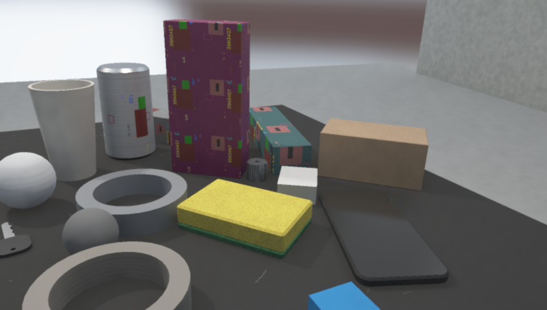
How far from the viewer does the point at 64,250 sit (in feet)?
1.15

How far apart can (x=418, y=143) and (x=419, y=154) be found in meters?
0.01

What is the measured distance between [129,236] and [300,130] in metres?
0.39

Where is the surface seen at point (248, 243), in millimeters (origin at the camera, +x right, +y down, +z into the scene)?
(-22, 78, 358)

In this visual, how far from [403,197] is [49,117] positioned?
405 millimetres

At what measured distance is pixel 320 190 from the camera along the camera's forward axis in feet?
1.57

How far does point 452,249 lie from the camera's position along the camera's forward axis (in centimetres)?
37.0

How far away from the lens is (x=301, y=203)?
391mm

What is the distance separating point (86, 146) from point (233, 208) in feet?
0.71

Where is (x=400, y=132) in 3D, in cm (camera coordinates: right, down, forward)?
(15.8, -2.8, 50.6)

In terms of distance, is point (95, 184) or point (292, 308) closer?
point (292, 308)

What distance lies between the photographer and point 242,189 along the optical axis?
41.6 cm

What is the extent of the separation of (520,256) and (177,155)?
380 mm

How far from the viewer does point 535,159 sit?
7.922 feet

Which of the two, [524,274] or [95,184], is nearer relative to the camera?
[524,274]

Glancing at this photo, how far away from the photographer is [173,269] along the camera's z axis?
11.47 inches

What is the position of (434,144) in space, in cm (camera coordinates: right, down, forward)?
(104.0, -6.9, 263.2)

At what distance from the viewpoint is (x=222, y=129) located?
0.48 m

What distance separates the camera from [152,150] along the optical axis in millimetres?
567

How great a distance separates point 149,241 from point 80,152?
0.17 m

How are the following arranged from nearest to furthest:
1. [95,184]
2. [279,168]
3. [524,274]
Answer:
1. [524,274]
2. [95,184]
3. [279,168]

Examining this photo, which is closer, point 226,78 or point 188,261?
point 188,261

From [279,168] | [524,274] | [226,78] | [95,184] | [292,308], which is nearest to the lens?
[292,308]
